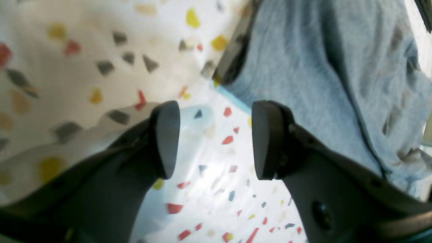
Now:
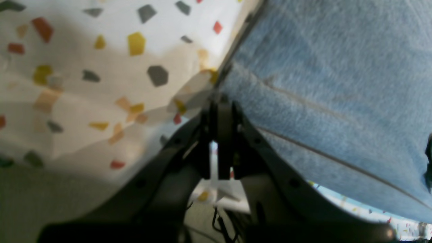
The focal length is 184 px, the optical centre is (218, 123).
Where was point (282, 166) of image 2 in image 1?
on the gripper
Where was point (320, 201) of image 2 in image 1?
on the gripper
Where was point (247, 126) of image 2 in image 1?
on the gripper
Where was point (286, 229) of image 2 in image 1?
on the gripper
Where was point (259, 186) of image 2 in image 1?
on the gripper
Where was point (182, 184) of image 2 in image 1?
on the gripper
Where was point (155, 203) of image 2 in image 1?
on the gripper
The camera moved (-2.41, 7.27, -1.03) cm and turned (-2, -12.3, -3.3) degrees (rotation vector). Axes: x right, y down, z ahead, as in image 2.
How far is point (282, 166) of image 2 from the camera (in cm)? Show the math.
Match in image 1: it moves with the camera, so can't triangulate
Depth by eye ≈ 7.0 cm
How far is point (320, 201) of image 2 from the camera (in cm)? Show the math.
Match in image 1: it moves with the camera, so can't triangulate
Depth by eye ≈ 5.7 cm
